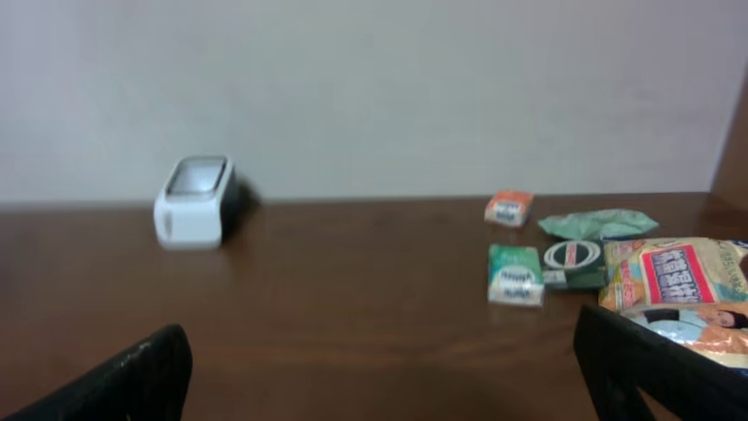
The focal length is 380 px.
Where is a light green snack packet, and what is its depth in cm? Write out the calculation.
Location: (611, 222)
Endpoints: (544, 230), (651, 219)
Size in pixels = sqrt((651 - 544)^2 + (230 - 219)^2) = 108 px
True size: about 13.5 cm
Depth = focal length * true size / size in pixels = 380 * 13.5 / 108 = 47.5 cm
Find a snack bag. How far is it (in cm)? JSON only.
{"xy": [681, 270], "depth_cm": 35.5}
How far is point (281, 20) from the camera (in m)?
0.527
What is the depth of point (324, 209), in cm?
60.1
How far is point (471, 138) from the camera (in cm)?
59.5
